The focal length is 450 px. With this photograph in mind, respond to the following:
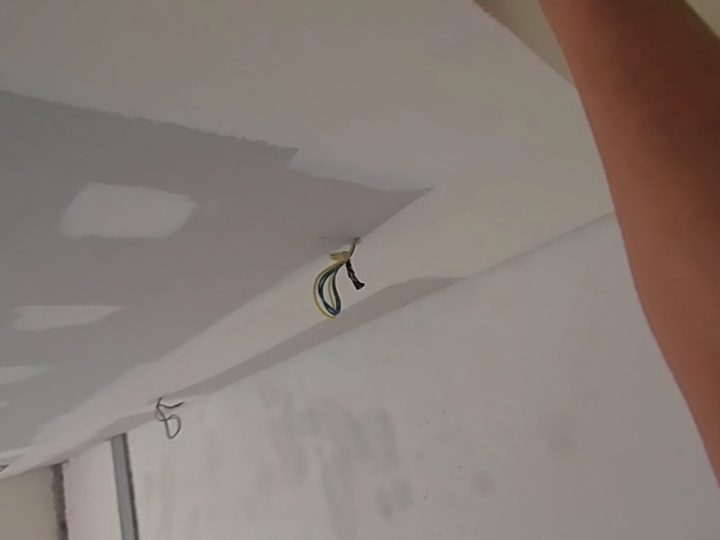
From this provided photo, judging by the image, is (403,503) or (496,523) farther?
(403,503)

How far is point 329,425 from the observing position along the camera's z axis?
4.471 feet

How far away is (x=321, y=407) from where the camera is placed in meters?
1.380

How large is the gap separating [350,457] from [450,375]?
1.440 feet

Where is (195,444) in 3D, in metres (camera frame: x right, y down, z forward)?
(-0.724, 0.773, 1.976)

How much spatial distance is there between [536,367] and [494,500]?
32.4cm

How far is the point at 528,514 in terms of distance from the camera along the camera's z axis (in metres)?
0.990

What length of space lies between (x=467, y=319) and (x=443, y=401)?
219mm

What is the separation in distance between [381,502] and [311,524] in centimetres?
36.6

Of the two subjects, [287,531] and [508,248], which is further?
[287,531]

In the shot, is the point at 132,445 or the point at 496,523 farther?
the point at 132,445

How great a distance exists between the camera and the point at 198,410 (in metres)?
1.864

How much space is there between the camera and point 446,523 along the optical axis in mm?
1067

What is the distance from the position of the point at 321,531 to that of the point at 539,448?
0.806 meters

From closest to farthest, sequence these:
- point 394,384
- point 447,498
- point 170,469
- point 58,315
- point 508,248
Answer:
point 58,315 < point 508,248 < point 447,498 < point 394,384 < point 170,469

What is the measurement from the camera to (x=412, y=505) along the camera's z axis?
3.721ft

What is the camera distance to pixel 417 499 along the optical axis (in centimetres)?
112.6

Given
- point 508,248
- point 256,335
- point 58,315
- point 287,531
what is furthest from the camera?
point 287,531

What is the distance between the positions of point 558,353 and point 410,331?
0.352 metres

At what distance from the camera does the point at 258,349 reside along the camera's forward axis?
139.0 cm

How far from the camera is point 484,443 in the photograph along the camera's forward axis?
1.045 meters

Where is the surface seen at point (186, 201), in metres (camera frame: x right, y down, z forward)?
(-0.154, -0.060, 0.402)

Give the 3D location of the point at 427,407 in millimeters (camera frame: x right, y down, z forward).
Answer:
(173, 350, 1133)
